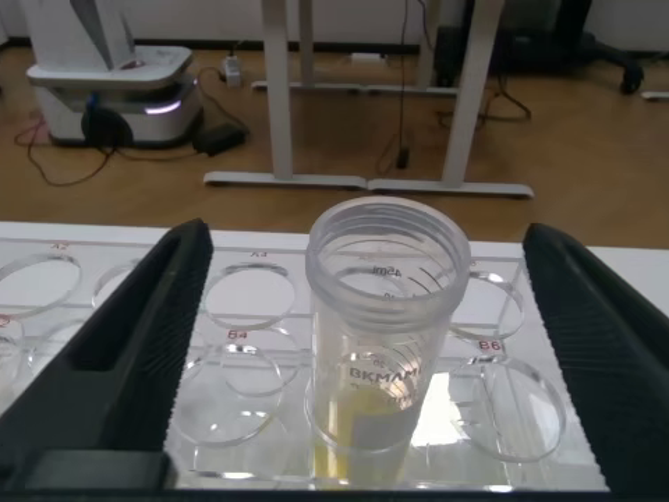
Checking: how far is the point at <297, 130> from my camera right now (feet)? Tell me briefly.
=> The point at <297, 130> sits 6.6 feet from the camera.
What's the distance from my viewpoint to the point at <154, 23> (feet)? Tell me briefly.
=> The point at <154, 23> is at a depth of 9.6 feet.
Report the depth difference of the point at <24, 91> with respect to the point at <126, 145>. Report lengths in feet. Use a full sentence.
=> Subtracting the depth of the point at <126, 145> from that of the point at <24, 91> gives 1.5 feet.
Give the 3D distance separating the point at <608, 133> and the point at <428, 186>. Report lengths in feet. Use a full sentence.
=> The direct distance between the point at <608, 133> and the point at <428, 186> works out to 3.5 feet.
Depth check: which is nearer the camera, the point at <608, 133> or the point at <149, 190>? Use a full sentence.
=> Between the point at <608, 133> and the point at <149, 190>, the lens is nearest to the point at <149, 190>.
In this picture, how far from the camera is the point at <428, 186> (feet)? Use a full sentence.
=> The range from the camera to the point at <428, 186> is 5.3 feet.
